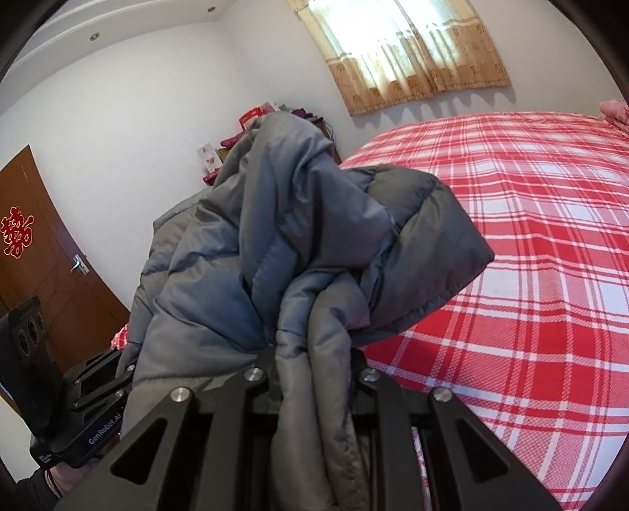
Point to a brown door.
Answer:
(43, 256)

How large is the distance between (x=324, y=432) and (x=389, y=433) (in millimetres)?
22

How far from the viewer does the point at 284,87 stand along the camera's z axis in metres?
2.06

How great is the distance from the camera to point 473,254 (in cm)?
9.6

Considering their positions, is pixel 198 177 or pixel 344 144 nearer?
pixel 198 177

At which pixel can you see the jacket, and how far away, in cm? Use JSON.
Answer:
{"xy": [274, 243], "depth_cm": 10.0}

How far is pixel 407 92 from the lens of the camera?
149.4 cm

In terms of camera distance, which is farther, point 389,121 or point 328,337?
point 389,121

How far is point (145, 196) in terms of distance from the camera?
1.54 metres

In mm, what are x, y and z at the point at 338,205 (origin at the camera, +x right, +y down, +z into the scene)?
(12, -25, 92)

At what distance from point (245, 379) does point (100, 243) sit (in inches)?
77.26

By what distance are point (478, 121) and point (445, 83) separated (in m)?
1.06

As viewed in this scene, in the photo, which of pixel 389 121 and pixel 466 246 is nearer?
pixel 466 246

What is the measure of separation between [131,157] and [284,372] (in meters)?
2.14

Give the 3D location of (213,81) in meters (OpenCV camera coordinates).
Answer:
(-0.975, -1.938, 1.800)

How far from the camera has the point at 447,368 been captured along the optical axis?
0.17m

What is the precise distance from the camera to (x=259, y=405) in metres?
0.07

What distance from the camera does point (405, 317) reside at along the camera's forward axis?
0.11 m

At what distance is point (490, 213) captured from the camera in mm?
288

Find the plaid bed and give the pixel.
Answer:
(530, 275)
